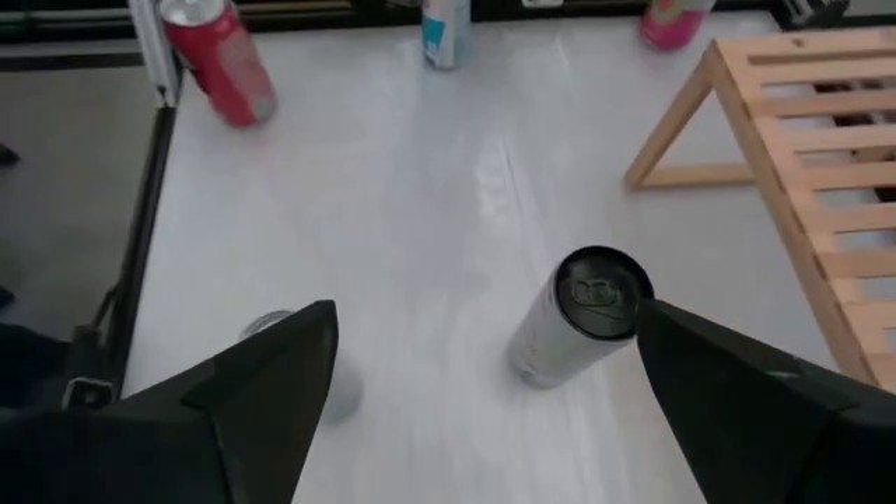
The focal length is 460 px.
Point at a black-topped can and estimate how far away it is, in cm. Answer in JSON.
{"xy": [580, 321], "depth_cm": 24.2}
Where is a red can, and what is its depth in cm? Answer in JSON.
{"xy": [206, 32], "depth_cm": 37.8}
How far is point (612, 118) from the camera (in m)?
0.494
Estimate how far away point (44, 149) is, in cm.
141.7
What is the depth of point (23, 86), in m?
1.524
